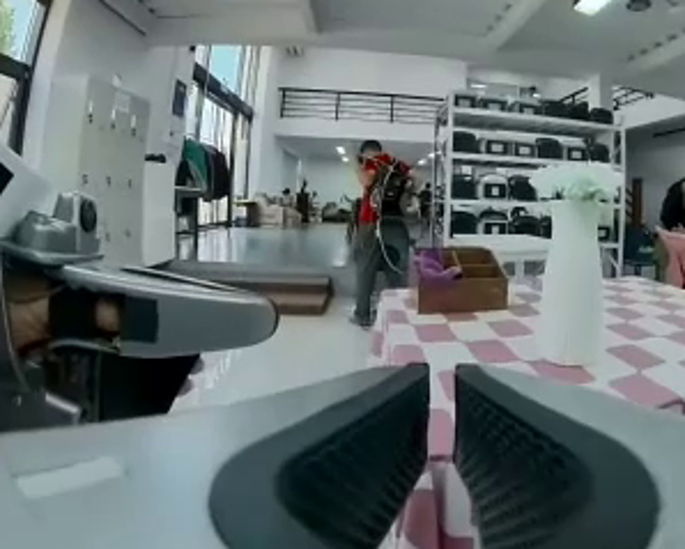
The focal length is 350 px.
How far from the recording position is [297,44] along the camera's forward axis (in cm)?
314.8

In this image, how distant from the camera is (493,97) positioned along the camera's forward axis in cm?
273.9

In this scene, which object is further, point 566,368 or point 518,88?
point 518,88

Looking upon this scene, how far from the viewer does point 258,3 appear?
110.55 inches

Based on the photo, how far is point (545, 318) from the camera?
446mm

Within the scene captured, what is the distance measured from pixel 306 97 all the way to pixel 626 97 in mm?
4788

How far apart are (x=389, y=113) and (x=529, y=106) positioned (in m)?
2.188

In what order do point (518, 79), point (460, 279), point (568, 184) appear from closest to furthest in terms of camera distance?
1. point (568, 184)
2. point (460, 279)
3. point (518, 79)

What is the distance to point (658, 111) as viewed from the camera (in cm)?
312.2

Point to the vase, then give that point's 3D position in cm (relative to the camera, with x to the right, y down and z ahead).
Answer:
(573, 283), at (30.4, 2.5, 40.2)

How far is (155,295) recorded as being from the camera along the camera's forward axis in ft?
0.547

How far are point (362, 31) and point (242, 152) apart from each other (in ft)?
8.715

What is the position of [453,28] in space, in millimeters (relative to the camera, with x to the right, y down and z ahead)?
(1056, -2561, 2897)

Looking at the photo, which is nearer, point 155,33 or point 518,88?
point 155,33

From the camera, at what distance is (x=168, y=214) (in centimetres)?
365.8

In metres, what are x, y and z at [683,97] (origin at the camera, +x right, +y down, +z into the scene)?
(4.281, -2.106, 2.618)

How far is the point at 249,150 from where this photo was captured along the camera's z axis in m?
4.998

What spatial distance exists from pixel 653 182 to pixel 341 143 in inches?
190.16
